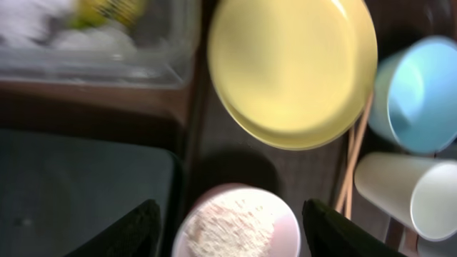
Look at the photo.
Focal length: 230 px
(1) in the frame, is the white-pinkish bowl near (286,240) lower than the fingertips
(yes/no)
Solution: Yes
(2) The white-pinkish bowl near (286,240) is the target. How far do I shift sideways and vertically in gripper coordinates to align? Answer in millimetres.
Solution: Right: 61 millimetres, down: 144 millimetres
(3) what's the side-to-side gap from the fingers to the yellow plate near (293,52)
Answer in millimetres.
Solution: Right: 68 millimetres
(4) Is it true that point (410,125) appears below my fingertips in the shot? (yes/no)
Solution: No
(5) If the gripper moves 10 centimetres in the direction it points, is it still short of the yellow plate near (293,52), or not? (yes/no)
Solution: Yes
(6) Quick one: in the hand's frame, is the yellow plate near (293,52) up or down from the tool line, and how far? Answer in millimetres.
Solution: Up: 36 millimetres
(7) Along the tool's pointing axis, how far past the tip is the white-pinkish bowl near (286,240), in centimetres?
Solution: Approx. 9.9 centimetres
